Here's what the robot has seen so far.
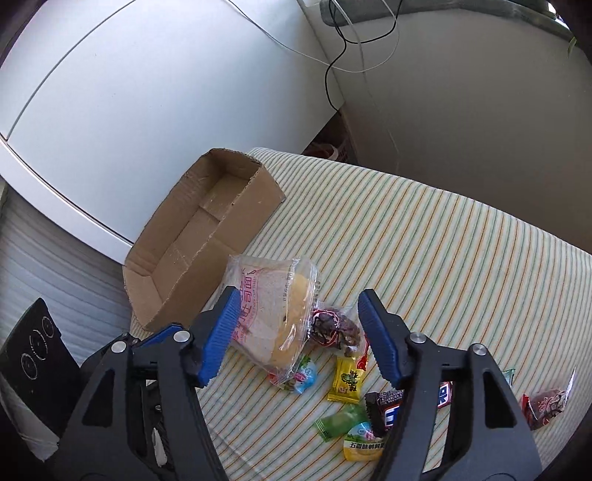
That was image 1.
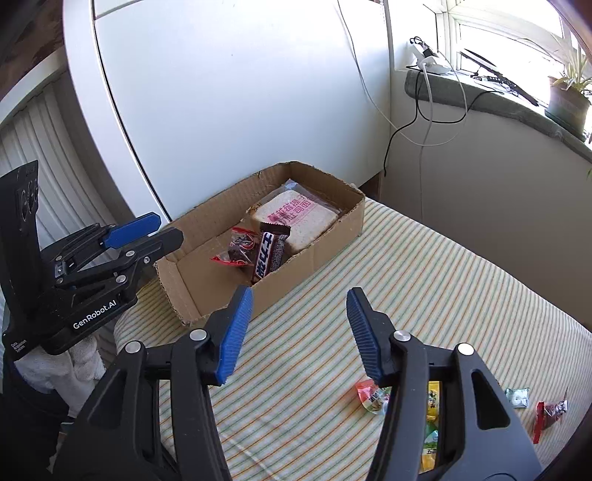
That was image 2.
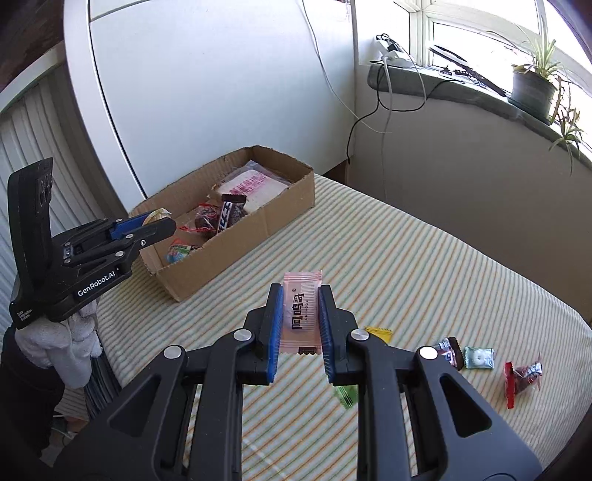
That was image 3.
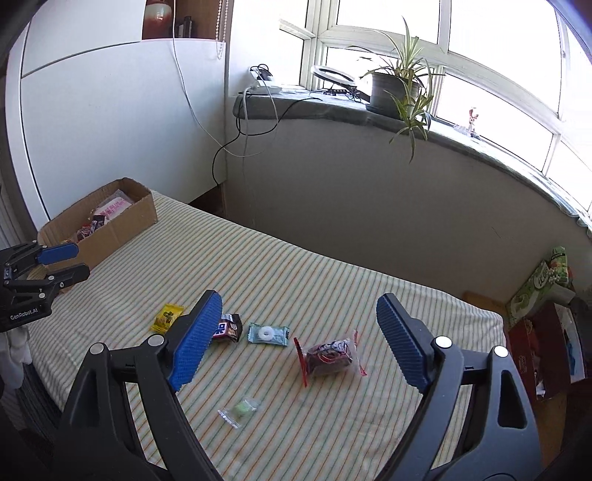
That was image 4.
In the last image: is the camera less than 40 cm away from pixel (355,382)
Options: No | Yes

Yes

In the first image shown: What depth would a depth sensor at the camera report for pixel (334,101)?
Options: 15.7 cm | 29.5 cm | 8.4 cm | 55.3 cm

55.3 cm

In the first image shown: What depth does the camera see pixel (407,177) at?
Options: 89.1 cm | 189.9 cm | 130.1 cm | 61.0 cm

61.0 cm

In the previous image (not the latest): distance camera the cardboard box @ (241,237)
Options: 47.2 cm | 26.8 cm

26.8 cm

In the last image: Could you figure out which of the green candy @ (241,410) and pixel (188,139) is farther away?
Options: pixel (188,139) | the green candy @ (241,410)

pixel (188,139)

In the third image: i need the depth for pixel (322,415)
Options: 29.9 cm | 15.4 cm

15.4 cm

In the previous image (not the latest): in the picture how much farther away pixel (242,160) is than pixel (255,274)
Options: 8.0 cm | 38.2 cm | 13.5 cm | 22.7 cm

13.5 cm

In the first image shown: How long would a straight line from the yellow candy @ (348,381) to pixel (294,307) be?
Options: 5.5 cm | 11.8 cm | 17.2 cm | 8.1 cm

8.1 cm

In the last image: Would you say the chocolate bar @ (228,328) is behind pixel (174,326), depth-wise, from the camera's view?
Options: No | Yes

Yes

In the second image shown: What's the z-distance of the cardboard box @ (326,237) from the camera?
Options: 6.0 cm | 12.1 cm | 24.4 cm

24.4 cm

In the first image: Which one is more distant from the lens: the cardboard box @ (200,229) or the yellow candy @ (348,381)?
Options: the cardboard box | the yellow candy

the cardboard box

